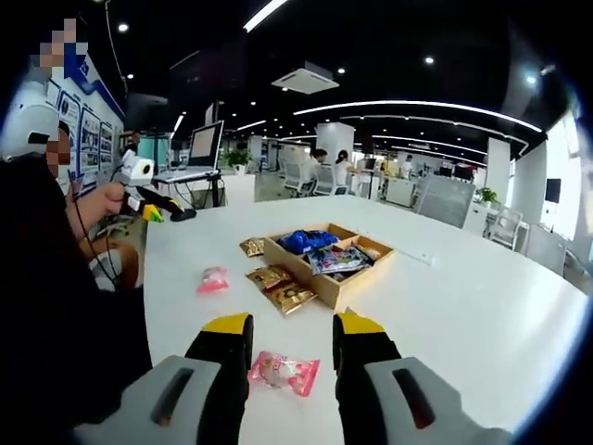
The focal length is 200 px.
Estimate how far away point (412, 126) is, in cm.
458.0
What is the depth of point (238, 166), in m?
2.162
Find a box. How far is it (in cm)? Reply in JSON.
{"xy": [332, 291], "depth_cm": 26.5}
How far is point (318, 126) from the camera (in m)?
5.209
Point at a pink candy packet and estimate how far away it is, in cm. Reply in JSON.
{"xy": [274, 370], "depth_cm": 14.7}
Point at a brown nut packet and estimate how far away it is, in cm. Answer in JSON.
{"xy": [269, 277], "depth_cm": 31.4}
